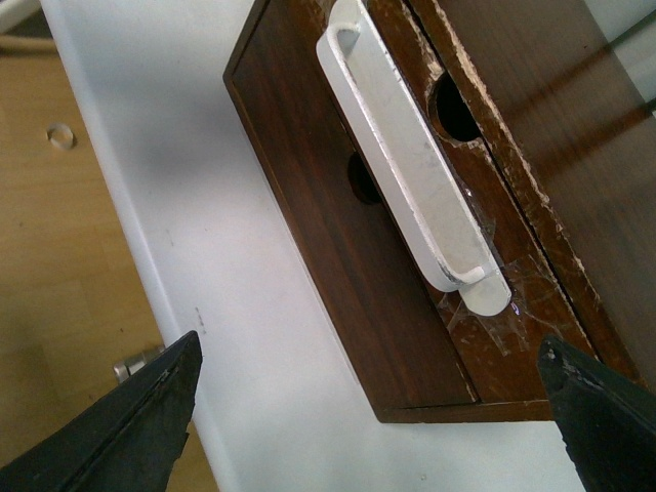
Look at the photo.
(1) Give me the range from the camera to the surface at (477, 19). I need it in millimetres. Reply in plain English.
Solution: Measured from the camera, the surface at (477, 19) is 228mm away.
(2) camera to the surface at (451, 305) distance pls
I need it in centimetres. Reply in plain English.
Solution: The surface at (451, 305) appears at a camera distance of 24.8cm.
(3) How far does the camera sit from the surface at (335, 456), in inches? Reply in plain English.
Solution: The surface at (335, 456) sits 12.3in from the camera.
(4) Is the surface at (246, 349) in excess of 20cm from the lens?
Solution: Yes.
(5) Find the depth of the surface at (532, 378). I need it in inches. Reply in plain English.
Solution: The surface at (532, 378) appears at a camera distance of 8.6in.
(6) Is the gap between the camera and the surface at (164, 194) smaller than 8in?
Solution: No.
